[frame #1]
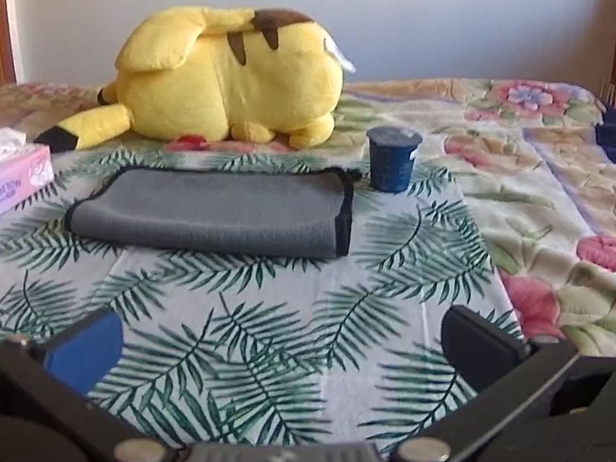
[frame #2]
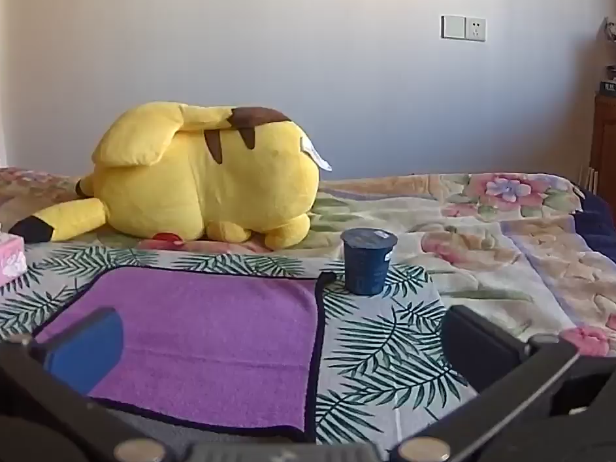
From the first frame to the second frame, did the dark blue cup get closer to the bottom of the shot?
yes
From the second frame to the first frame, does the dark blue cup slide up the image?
yes
